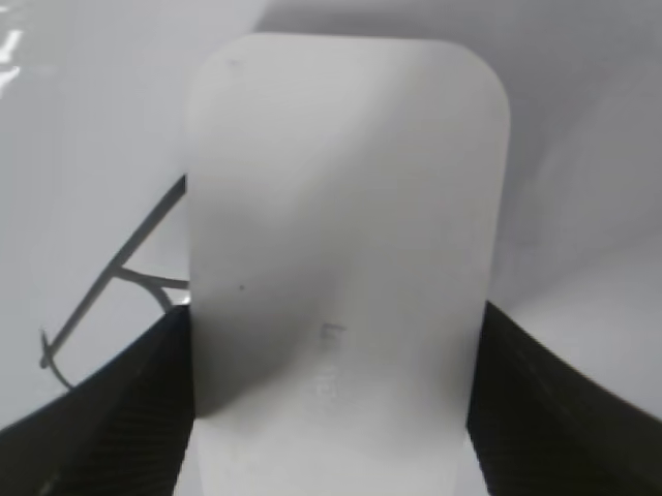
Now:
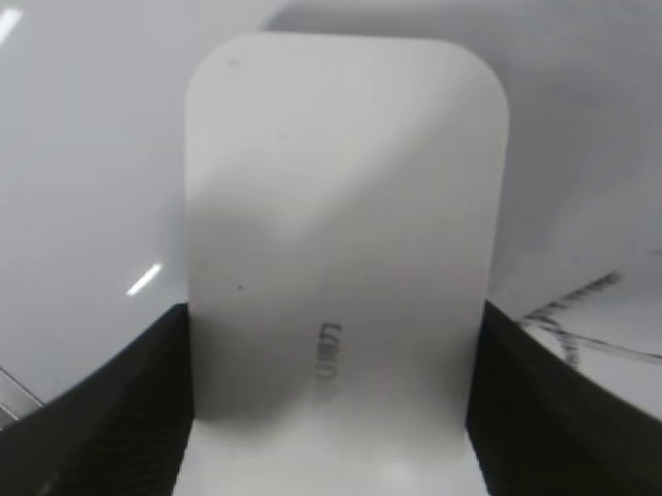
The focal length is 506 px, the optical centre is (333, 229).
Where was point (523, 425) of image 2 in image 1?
on the gripper
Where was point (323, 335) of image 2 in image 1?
moved
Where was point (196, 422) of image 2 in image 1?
moved
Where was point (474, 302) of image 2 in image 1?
moved
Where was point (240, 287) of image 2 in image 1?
moved
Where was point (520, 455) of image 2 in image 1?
on the gripper
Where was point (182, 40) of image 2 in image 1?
out of view
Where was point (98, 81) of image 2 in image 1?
out of view
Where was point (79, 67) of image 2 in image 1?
out of view
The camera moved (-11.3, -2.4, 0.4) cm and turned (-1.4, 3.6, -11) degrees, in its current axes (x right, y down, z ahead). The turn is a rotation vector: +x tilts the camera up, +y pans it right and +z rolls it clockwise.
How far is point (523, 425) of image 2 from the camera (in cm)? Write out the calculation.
In image 1: it moves with the camera, so can't triangulate
Depth: about 8.7 cm
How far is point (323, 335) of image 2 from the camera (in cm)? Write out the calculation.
In image 1: it moved, so can't triangulate
Depth: about 10.3 cm
